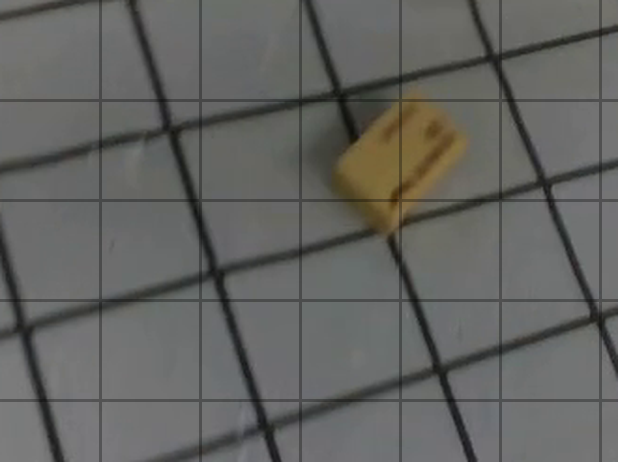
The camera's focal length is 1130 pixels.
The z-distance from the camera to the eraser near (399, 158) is 31.7 centimeters.
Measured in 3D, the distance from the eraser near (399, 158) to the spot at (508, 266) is 4.4 centimeters.
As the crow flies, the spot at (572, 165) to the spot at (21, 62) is 16.1 centimeters.
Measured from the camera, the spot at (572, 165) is 33.9 centimeters away.
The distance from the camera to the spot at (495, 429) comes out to 30.2 centimeters.
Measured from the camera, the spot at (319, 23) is 34.1 centimeters away.
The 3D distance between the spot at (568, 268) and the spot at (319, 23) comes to 10.3 centimeters.
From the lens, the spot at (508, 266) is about 32.2 centimeters away.
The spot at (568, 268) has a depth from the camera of 32.5 centimeters.
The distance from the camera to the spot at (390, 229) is 31.3 centimeters.
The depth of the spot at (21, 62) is 31.9 centimeters.
